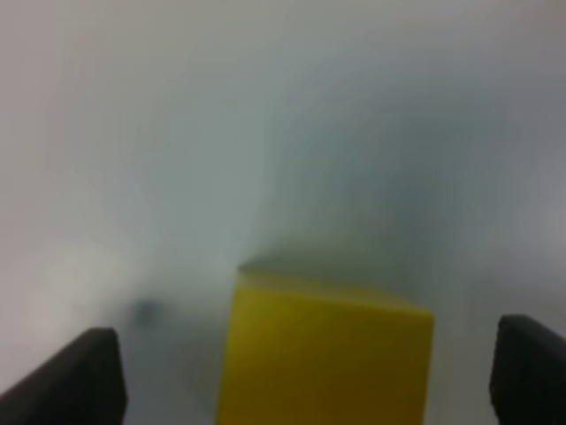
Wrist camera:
* **the yellow block at (x=321, y=353) offset from gripper (L/R):** Right by 0.004 m
* **the yellow block at (x=321, y=353) camera depth:** 0.103 m
